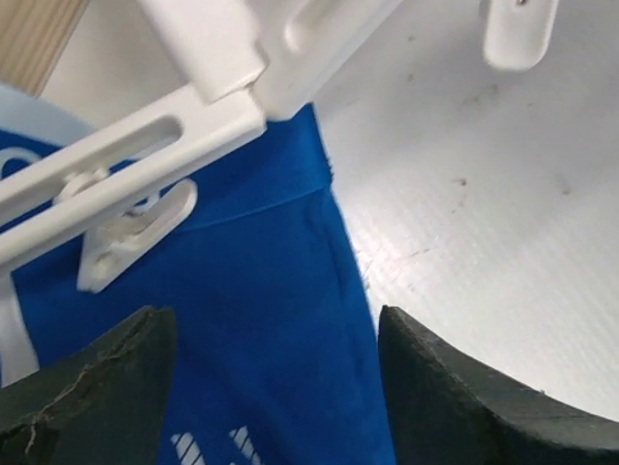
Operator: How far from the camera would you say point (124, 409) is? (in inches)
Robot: 3.9 inches
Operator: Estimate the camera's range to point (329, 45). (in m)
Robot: 0.126 meters
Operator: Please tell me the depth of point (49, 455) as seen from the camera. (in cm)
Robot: 6.7 centimeters
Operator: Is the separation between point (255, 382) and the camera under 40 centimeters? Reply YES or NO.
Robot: YES
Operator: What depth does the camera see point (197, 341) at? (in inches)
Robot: 7.7 inches
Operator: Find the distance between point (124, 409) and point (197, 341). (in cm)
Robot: 9.8 centimeters
